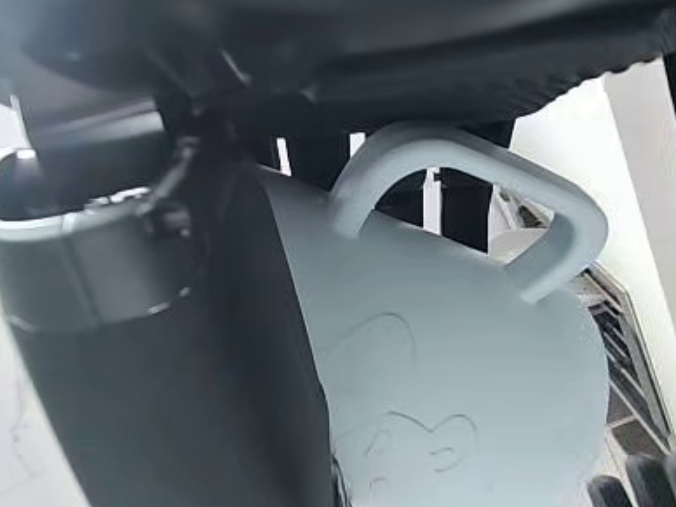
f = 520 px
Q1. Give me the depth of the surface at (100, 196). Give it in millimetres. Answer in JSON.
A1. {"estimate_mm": 60}

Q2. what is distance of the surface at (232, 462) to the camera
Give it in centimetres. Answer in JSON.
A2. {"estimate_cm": 6.5}

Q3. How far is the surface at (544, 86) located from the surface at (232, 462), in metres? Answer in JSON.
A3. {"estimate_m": 0.064}

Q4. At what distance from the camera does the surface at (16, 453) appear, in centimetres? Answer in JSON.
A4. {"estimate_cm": 88.0}

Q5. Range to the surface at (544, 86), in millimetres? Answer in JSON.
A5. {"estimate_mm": 73}

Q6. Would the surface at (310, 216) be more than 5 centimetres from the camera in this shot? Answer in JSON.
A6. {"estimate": true}

